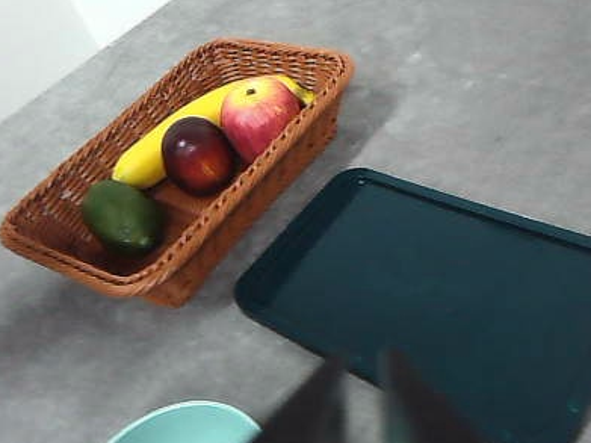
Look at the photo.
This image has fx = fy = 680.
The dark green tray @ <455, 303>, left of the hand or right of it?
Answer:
right
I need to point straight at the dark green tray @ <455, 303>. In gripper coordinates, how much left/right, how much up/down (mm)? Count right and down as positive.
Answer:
[65, 157]
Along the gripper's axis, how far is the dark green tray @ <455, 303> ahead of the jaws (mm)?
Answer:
309
